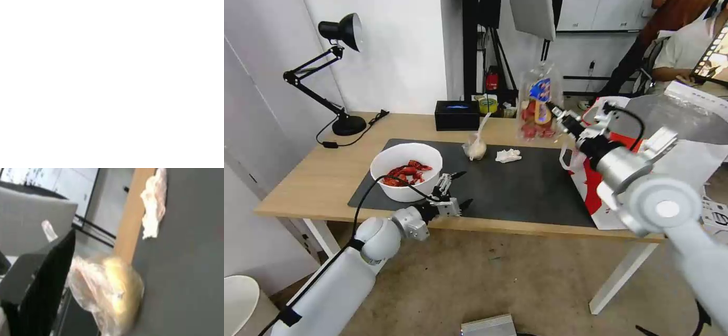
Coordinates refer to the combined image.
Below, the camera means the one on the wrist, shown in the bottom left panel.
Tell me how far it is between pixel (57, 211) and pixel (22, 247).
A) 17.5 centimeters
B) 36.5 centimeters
B) 36.5 centimeters
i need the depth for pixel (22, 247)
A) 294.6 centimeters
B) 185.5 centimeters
B) 185.5 centimeters
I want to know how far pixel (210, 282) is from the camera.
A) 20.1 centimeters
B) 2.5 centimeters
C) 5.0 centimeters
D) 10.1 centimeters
A) 20.1 centimeters
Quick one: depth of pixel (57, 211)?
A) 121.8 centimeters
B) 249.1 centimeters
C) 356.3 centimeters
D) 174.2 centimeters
D) 174.2 centimeters
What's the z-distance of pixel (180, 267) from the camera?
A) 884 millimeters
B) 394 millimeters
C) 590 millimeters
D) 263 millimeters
D) 263 millimeters
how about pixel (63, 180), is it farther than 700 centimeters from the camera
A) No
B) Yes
A) No
